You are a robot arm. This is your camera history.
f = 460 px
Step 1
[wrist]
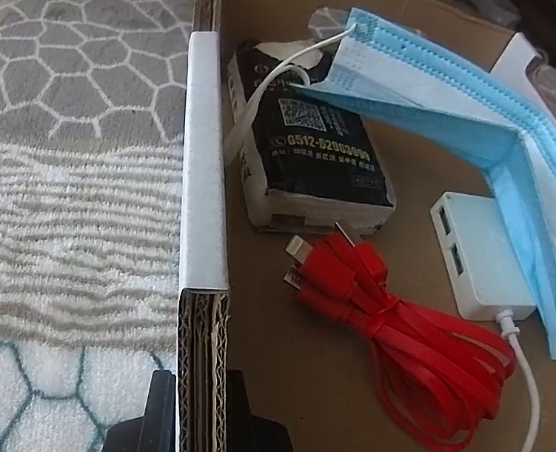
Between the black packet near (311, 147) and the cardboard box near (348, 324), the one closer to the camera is the cardboard box.
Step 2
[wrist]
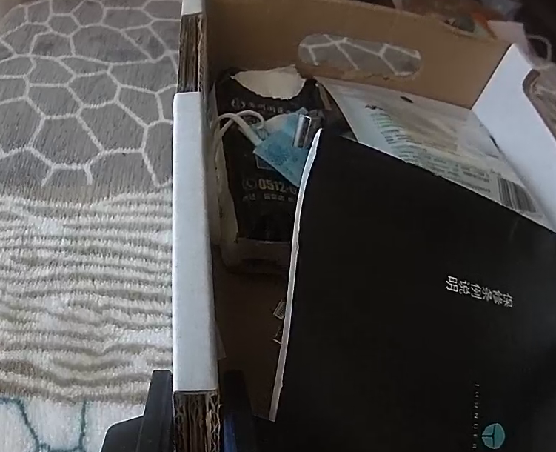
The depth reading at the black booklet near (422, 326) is 127 mm.
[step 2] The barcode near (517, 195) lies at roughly 183 mm from the camera.
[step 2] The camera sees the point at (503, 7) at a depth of 826 mm.
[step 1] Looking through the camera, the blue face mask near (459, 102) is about 171 mm away.
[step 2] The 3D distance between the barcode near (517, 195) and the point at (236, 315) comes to 133 mm.
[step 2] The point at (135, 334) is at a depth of 155 mm.
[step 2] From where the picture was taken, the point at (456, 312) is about 134 mm away.
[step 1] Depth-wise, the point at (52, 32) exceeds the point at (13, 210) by 70 mm.
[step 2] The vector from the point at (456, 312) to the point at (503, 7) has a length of 964 mm.
